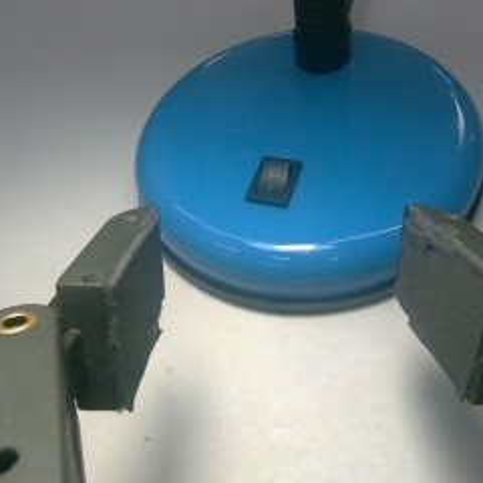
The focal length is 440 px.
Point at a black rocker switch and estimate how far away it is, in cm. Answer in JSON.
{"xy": [272, 182], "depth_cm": 15.2}
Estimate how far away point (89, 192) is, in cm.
20.1
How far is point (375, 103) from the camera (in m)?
0.170
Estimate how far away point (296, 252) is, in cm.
14.2
